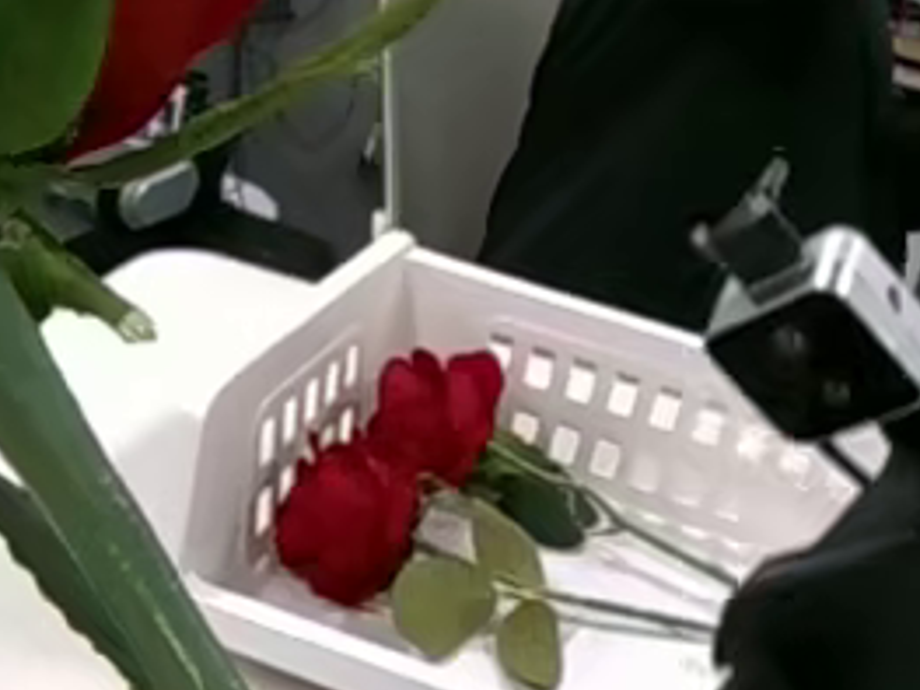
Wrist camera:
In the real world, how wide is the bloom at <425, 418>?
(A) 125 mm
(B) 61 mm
(B)
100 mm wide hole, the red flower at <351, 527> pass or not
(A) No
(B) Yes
(B)
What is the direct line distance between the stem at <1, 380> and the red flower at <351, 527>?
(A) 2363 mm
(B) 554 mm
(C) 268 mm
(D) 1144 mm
(B)
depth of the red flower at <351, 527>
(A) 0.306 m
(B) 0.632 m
(B)
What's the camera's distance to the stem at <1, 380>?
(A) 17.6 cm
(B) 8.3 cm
(B)
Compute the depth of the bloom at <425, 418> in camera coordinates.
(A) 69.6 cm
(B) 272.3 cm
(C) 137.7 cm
(A)
